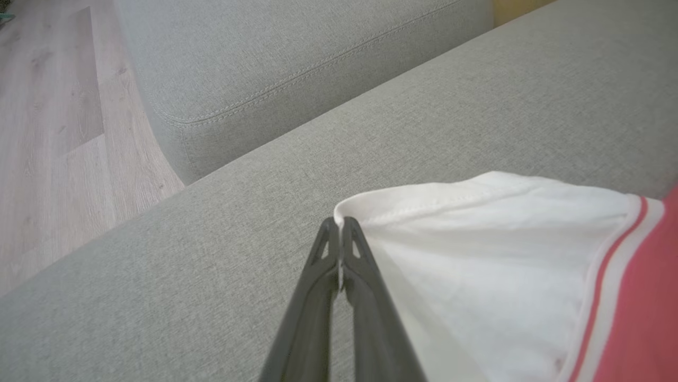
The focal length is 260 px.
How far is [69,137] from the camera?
0.822 metres

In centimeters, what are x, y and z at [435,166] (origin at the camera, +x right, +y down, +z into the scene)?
(6.5, -2.4, 17.6)

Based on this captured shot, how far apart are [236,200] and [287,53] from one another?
0.716 feet

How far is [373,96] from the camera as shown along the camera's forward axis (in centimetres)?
23.4

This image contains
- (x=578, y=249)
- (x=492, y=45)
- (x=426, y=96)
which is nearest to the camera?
(x=578, y=249)

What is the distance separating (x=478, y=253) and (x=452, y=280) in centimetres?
2.2

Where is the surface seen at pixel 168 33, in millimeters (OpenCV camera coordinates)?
(-239, -237, 351)

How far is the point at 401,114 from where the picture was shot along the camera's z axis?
0.690 feet

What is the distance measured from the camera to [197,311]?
15.1 centimetres

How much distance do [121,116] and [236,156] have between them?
82.2 centimetres

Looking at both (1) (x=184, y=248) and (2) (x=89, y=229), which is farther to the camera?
(2) (x=89, y=229)

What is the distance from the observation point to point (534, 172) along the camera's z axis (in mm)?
162

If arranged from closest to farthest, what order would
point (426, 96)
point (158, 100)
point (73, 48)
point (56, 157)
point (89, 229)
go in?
1. point (426, 96)
2. point (158, 100)
3. point (89, 229)
4. point (56, 157)
5. point (73, 48)

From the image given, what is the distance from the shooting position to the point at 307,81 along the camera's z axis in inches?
12.51

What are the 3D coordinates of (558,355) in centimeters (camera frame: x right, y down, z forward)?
(10.2, 7.1, 11.5)

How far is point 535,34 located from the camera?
9.68 inches

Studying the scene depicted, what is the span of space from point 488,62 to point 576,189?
14.6 cm

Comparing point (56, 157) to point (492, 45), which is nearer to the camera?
point (492, 45)

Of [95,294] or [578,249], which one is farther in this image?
[95,294]

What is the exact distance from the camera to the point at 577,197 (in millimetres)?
140

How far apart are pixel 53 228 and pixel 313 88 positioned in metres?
0.835

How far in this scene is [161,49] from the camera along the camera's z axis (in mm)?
342

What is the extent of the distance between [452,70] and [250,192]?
0.684ft
